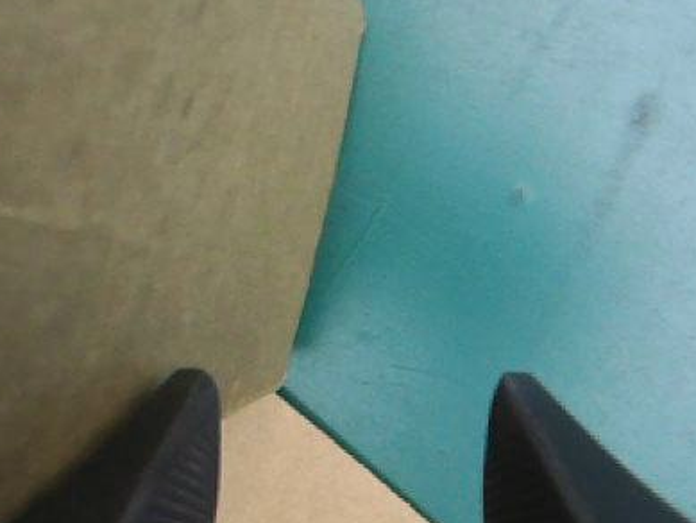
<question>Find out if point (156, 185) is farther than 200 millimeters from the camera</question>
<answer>No</answer>
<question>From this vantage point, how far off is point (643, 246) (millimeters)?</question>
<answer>229 millimeters</answer>
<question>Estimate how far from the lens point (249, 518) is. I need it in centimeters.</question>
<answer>25.6 centimeters</answer>
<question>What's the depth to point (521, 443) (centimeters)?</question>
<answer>10.2 centimeters</answer>
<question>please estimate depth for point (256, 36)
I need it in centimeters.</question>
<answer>13.5 centimeters</answer>
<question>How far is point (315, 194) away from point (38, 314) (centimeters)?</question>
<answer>13.3 centimeters</answer>
